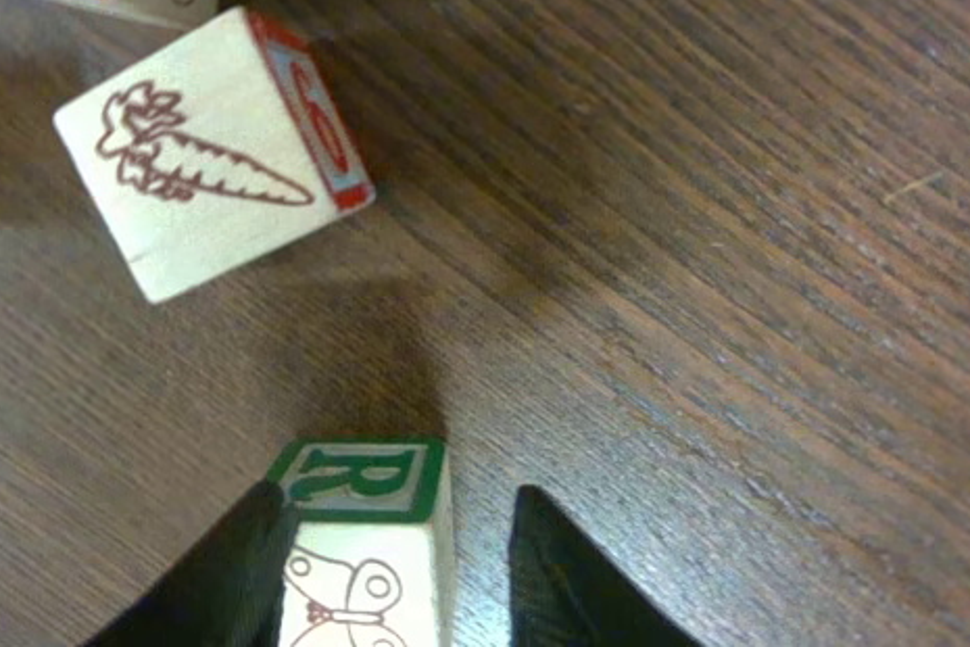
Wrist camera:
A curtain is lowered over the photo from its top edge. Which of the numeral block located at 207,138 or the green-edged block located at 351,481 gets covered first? the numeral block
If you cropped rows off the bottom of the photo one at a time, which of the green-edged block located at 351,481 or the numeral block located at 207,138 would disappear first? the green-edged block
